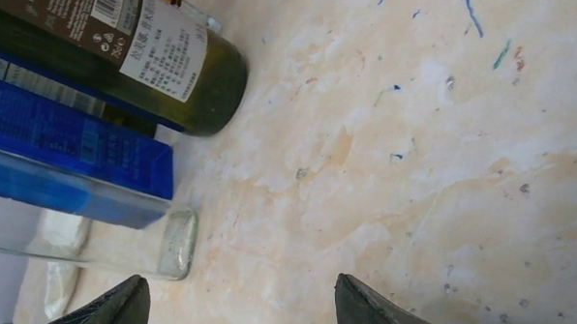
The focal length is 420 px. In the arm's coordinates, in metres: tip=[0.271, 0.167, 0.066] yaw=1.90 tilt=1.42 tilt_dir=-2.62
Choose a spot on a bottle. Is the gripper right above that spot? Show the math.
Bottle: at (109, 42)
Going straight down, the gripper lands at: (344, 311)
Error right in the picture ≈ -0.067 m
Error up in the picture ≈ 0.150 m
Picture right, in the arm's axes = (cos(yaw), sin(yaw)) = (cos(1.90), sin(1.90)) = (-0.323, 0.946)
Picture up, in the arm's axes = (-sin(yaw), cos(yaw)) = (-0.946, -0.323)
Move = error right × picture right + error up × picture up = -0.067 × (-0.323, 0.946) + 0.150 × (-0.946, -0.323) = (-0.120, -0.112) m
Goal = tip + move = (0.271, 0.167) + (-0.120, -0.112) = (0.151, 0.055) m
Distance to move = √((-0.120)² + (-0.112)²) = 0.164 m
Lined up (within 0.02 m)? 0.164 ≥ 0.02, so no
